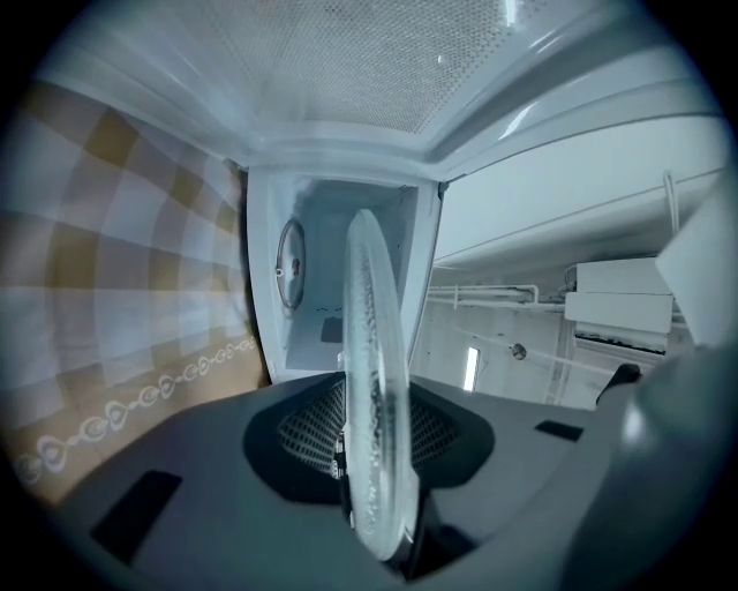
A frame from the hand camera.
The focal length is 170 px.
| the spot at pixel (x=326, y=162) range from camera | 0.153 meters |
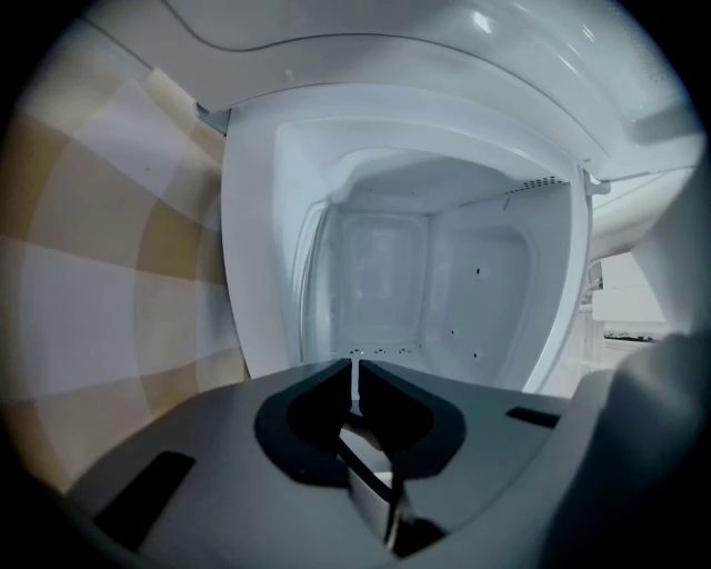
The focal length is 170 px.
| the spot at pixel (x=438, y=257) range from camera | 0.289 meters |
